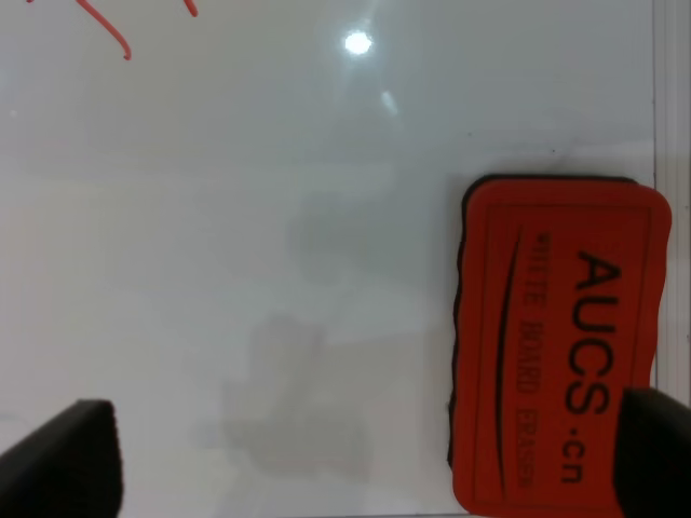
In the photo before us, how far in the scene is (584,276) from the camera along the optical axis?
0.681 ft

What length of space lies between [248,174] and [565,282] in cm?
11.0

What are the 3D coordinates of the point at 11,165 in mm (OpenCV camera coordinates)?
(-118, -33, 232)

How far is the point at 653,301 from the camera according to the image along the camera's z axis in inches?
8.20

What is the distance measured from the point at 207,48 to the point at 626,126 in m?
0.139

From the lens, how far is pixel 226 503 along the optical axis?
0.254 meters

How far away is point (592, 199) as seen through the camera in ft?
0.673

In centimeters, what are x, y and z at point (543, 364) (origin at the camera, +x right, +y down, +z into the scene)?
(6.3, 3.3, 21.3)

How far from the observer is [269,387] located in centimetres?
24.3

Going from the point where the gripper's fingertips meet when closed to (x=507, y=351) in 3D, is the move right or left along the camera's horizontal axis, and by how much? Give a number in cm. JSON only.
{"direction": "right", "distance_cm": 4.9}

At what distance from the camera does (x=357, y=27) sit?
213 mm

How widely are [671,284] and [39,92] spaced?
222 millimetres

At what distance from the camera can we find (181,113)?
224 mm

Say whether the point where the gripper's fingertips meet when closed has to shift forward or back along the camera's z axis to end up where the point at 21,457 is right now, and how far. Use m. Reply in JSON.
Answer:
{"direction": "back", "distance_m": 0.029}

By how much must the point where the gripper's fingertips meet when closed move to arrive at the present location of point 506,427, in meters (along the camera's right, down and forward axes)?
(0.050, 0.025, 0.098)

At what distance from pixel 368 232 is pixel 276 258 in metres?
0.034

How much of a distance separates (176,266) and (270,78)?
0.242 feet

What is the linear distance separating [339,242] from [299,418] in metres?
0.068

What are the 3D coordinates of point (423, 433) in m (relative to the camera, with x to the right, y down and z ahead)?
(0.028, 0.063, 0.241)

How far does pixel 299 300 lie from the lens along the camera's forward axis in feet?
0.769

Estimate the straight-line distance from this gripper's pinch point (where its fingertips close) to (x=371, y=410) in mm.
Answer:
124

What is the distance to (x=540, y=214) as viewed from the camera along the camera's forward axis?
0.677 ft
